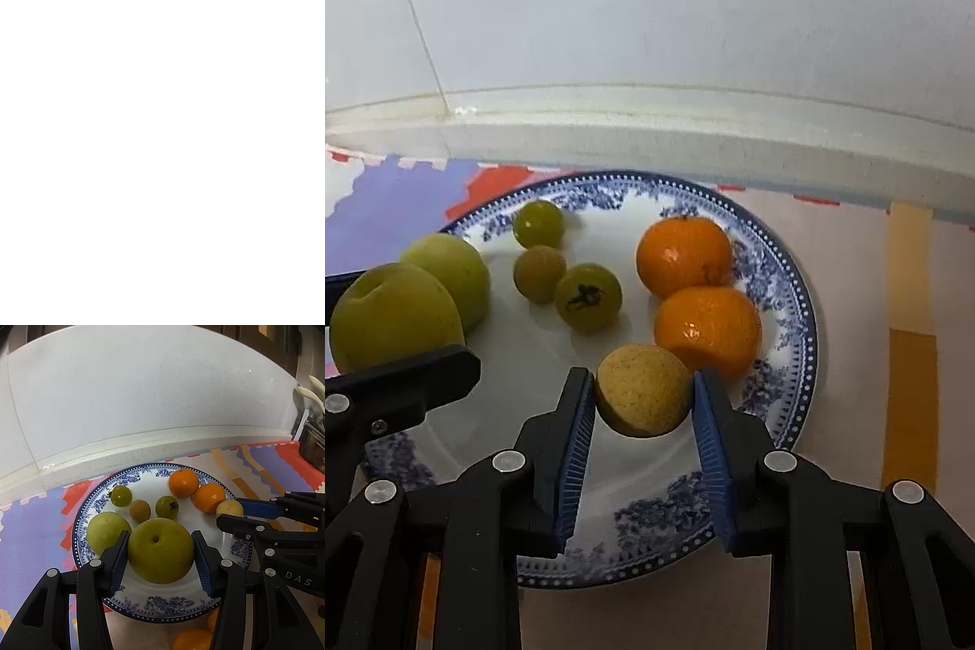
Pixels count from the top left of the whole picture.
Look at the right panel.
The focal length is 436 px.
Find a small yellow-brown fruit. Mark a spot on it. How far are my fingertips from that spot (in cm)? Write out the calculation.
Where the fingertips would meet: pixel (646, 382), depth ≈ 12.9 cm
Small yellow-brown fruit: pixel (642, 389), depth ≈ 10.9 cm
Forward = object depth − fingertip depth = 10.9 − 12.9 = -2.0 cm
Right of the fingertips ≈ -0.1 cm
Down from the fingertips ≈ -0.4 cm
Distance = √(forward² + right² + down²) = √((-2.0)² + (-0.1)² + (-0.4)²) = 2.0 cm
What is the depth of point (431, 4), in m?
0.231
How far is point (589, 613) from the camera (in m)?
0.111
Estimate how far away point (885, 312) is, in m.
0.179
